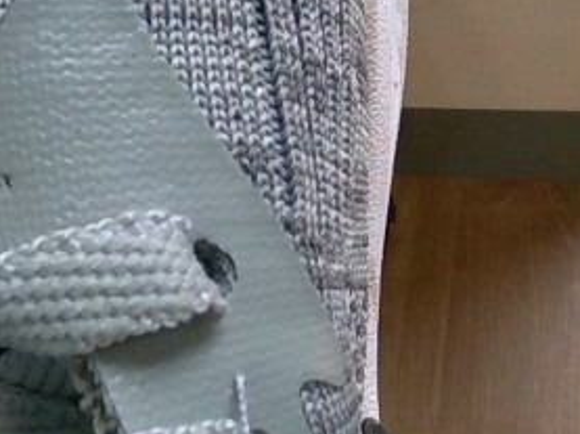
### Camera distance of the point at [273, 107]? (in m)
That's 0.077 meters.

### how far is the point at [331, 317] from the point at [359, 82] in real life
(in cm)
~2.5 centimeters

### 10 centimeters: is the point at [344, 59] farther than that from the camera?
No.

